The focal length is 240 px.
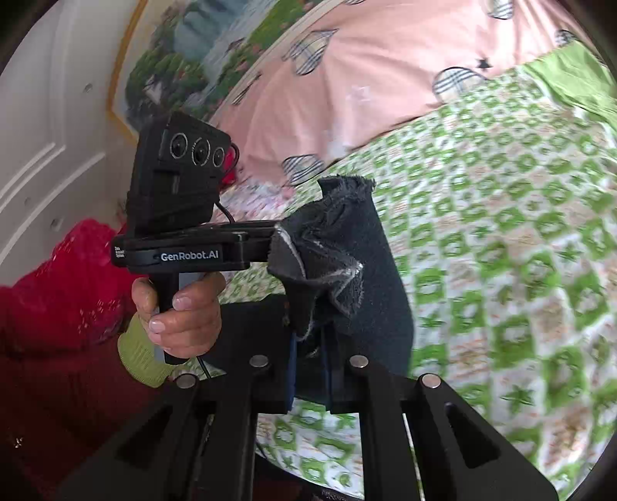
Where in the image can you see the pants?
(359, 270)

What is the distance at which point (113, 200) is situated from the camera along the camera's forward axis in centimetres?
221.7

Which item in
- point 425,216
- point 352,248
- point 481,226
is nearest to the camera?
point 352,248

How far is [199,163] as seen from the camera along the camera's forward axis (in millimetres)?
156

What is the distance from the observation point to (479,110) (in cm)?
33.9

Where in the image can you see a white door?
[50, 116]

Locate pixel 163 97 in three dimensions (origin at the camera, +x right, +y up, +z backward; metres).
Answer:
(-0.814, 0.894, -0.945)

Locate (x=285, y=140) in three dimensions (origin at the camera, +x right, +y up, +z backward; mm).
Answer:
(-66, 359, -687)

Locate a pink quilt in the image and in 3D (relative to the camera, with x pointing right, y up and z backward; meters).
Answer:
[366, 77], at (0.154, 0.448, -0.465)

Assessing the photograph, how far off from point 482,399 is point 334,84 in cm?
68.0

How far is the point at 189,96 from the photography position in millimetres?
912

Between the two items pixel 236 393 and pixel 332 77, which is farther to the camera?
pixel 332 77

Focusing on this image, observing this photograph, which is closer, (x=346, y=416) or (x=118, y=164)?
(x=346, y=416)

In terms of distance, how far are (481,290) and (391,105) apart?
0.516 metres

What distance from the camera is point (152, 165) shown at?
11.4 centimetres

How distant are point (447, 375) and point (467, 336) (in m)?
0.039

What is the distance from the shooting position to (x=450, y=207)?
300 mm

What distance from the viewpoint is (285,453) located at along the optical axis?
7.95 inches

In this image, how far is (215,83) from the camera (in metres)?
0.823

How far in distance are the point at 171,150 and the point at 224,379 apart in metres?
0.134
